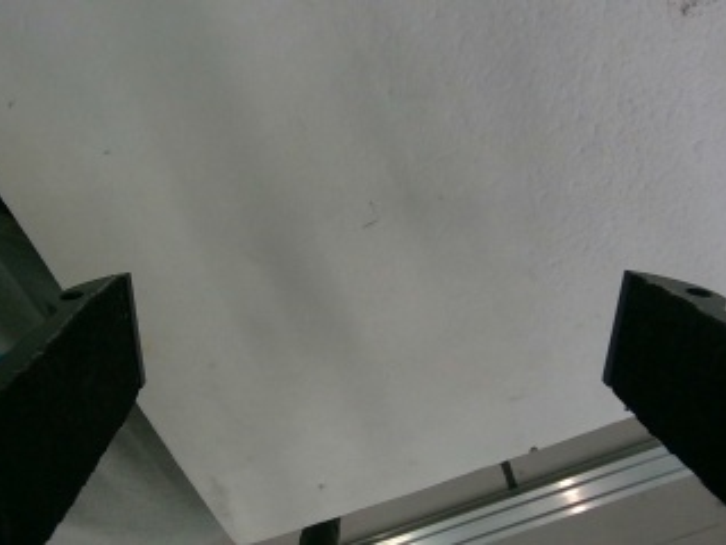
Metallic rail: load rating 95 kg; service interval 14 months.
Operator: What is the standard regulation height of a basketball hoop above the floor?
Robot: 10 feet (about 3.05 metres)
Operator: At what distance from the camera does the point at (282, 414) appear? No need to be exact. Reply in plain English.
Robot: Looks like 17 centimeters.
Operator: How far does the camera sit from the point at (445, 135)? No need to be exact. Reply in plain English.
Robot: 15 centimeters from the camera.
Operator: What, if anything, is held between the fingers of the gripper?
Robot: Nothing; the gripper is empty.
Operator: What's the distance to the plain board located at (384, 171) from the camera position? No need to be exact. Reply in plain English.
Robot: Depth: 15 centimeters.
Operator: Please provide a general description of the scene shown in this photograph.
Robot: The view is dominated by a plain, pale grey-white surface with faint shadows and a few small dark marks. Two dark gripper fingers extend into the frame from the left and right sides. A shiny metallic rail runs along the lower right, beyond the edge of the pale surface.
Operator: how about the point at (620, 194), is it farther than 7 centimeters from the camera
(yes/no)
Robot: Yes
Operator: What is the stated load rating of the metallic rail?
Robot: 95 kg
